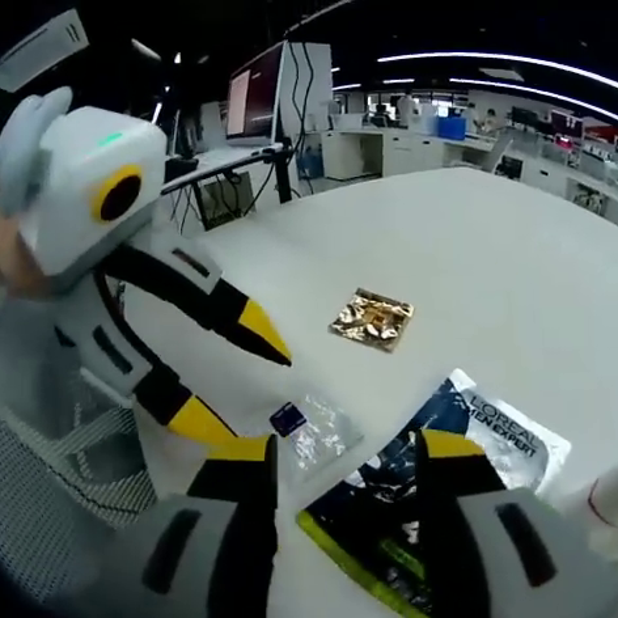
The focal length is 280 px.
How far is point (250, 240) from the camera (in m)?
0.43
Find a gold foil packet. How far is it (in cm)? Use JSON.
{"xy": [372, 320], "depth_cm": 26.1}
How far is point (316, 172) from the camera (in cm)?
361.1
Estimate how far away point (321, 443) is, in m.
0.17
